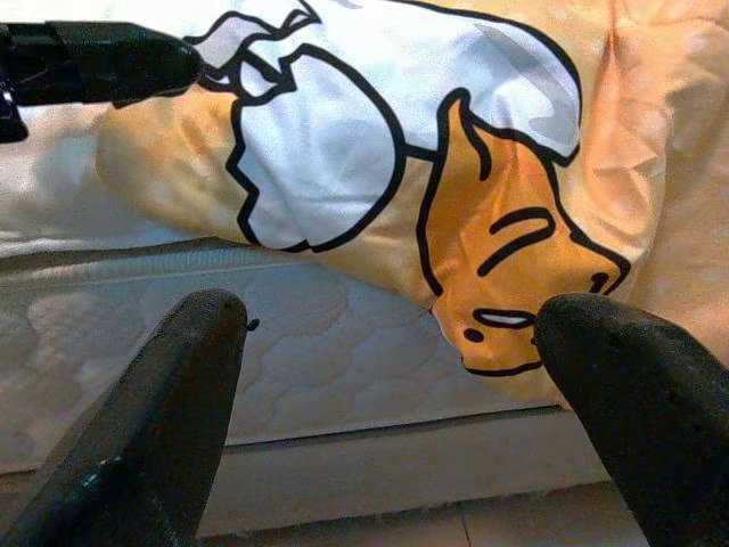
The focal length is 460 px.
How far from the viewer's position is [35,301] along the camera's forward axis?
28.7cm

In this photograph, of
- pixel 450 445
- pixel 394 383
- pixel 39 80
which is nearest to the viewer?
pixel 39 80

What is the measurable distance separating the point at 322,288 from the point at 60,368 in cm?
19.1

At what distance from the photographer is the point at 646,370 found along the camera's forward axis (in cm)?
6.9

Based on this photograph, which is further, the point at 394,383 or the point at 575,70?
the point at 394,383

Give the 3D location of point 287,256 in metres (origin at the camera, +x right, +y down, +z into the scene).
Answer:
(-0.047, -0.008, 0.287)

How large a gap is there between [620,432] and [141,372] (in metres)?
0.08

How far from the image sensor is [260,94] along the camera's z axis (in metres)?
0.24

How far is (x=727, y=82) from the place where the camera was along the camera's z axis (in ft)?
0.76

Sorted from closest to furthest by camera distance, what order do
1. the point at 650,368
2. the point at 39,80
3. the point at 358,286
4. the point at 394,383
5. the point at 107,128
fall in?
the point at 650,368 < the point at 39,80 < the point at 107,128 < the point at 358,286 < the point at 394,383

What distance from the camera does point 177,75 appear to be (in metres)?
0.20

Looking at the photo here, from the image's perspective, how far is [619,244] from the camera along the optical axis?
0.24 m

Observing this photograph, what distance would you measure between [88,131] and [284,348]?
7.15 inches

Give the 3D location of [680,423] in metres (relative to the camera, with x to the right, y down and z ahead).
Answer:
(0.044, 0.021, 0.064)

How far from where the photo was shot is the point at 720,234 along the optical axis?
251 mm

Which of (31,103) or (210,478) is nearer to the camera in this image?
(210,478)

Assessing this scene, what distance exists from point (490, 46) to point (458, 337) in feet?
0.52

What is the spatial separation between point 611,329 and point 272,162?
0.654 feet

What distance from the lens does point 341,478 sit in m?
0.48

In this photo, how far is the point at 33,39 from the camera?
0.17 m

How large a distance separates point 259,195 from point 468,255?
4.69 inches

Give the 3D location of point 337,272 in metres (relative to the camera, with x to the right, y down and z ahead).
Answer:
(-0.017, 0.002, 0.297)

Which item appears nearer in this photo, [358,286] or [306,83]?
[306,83]
